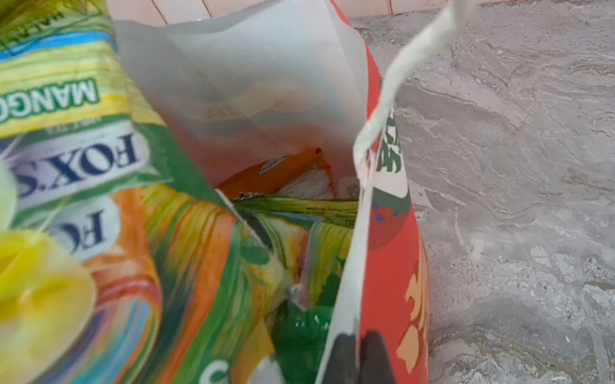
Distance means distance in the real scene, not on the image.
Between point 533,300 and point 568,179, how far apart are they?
0.325ft

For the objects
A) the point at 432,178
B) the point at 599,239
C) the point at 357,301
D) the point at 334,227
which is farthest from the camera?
the point at 432,178

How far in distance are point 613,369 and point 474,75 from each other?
0.824 feet

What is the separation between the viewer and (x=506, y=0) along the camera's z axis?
427mm

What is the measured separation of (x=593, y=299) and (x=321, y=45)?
276 mm

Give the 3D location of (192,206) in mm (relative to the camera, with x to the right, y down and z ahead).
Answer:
(-29, 2, 117)

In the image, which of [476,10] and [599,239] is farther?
[476,10]

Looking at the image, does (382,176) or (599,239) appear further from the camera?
(599,239)

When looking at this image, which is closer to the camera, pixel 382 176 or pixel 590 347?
pixel 382 176

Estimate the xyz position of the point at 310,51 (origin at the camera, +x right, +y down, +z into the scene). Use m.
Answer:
(0.001, -0.048, 0.151)

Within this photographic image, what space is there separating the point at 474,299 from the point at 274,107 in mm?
224

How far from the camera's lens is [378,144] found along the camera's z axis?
0.356 ft

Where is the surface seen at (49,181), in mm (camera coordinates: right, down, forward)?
(-53, -3, 97)

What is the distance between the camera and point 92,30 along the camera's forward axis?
9.8cm

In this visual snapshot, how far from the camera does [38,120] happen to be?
0.10 m

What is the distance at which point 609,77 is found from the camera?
355mm

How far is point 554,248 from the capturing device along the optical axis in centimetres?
31.7

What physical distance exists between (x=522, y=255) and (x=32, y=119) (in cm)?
32.5

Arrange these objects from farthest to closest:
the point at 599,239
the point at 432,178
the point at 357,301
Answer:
the point at 432,178
the point at 599,239
the point at 357,301

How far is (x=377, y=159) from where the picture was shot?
10.7 centimetres

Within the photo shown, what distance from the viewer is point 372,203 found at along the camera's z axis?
101 millimetres

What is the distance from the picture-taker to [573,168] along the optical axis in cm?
33.5

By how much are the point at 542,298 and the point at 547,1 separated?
0.968ft
